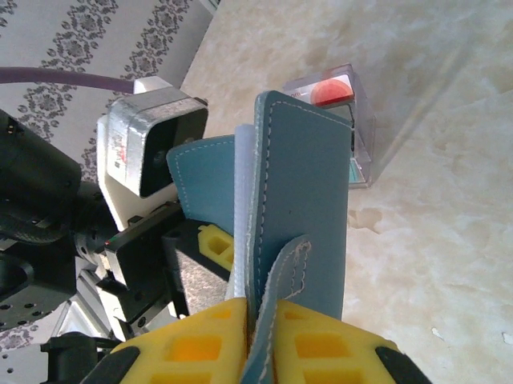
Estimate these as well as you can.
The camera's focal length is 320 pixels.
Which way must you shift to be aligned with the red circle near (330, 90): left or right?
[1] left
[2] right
[2]

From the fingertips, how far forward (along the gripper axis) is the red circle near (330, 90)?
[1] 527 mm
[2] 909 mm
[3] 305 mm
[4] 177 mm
[3]

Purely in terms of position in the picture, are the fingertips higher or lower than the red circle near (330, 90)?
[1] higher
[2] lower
[2]

